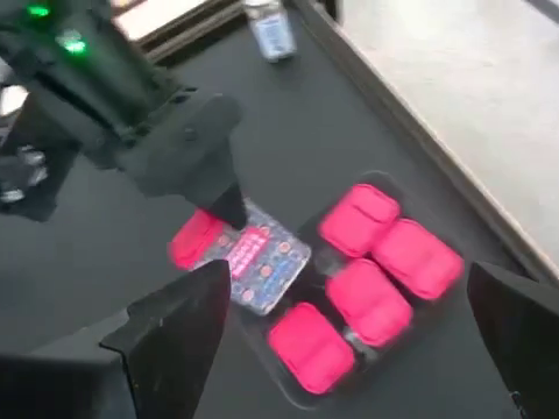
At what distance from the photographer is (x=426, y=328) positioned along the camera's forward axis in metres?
0.364

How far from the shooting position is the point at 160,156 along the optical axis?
0.543ft

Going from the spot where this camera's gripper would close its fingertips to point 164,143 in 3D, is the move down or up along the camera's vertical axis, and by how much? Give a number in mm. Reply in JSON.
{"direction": "up", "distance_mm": 47}

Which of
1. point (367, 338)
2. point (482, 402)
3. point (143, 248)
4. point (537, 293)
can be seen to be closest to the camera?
point (537, 293)

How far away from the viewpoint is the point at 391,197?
35.8 centimetres

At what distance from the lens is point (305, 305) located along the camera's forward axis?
12.76 inches

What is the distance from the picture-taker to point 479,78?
4.521ft

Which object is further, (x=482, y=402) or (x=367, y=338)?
(x=482, y=402)

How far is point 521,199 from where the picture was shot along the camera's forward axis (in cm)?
116.0

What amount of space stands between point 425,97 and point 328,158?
1.123 m

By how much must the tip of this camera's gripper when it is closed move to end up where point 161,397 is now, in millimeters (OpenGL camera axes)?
(-43, -15, 36)

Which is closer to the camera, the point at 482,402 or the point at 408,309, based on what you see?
the point at 408,309

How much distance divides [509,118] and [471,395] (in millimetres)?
1258

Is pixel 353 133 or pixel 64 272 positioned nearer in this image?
pixel 353 133

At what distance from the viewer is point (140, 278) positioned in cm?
48.4

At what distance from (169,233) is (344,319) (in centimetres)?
27.4

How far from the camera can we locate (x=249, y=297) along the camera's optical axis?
0.286 meters

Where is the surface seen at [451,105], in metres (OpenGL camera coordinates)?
(0.649, 0.394, -1.367)

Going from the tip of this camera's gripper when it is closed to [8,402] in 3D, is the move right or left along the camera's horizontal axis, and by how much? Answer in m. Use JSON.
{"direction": "left", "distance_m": 0.049}

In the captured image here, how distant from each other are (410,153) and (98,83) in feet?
1.150

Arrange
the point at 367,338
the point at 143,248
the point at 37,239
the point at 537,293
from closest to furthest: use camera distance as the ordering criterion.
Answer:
the point at 537,293 < the point at 367,338 < the point at 143,248 < the point at 37,239

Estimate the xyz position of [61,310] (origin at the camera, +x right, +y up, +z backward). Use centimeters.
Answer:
(-27.1, -12.6, -49.9)

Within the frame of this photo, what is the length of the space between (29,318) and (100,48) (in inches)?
17.43

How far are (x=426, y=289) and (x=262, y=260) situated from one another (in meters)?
0.136

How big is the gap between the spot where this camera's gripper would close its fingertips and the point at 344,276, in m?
0.222

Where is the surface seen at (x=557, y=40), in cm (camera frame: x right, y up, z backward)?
(107.5, 65.8, -135.1)

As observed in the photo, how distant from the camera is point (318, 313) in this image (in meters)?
0.320
